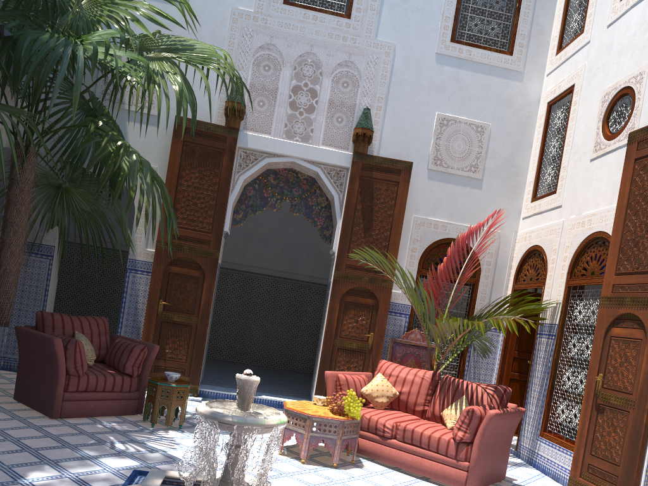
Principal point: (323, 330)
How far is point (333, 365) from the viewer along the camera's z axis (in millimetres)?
5301

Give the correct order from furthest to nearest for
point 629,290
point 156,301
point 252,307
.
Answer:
point 252,307
point 156,301
point 629,290

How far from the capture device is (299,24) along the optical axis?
5.19 m

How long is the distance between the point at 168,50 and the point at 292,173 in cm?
187

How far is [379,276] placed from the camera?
5273mm

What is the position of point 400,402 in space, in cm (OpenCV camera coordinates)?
(59, 55, 423)

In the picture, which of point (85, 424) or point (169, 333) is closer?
point (85, 424)

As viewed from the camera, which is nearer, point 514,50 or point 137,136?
point 137,136

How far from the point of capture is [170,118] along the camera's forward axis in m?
5.10

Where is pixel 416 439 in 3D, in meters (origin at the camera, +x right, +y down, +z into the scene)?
(0.62, 0.73, 3.70)

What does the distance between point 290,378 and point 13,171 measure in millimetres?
4122

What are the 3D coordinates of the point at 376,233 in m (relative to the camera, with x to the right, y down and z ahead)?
(0.50, -0.92, 5.26)

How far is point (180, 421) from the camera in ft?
13.0

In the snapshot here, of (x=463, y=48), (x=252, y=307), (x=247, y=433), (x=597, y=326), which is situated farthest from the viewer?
(x=252, y=307)

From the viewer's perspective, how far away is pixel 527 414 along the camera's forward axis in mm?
4785

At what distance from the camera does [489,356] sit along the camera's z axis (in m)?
5.38

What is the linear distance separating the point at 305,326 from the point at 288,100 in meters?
3.57

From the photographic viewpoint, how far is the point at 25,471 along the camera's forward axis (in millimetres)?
2645

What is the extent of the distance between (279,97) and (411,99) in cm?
127

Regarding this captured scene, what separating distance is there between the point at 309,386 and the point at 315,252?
7.57ft

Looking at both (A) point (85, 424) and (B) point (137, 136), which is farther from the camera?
(B) point (137, 136)

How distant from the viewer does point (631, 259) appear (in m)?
3.60

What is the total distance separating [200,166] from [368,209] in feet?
5.25
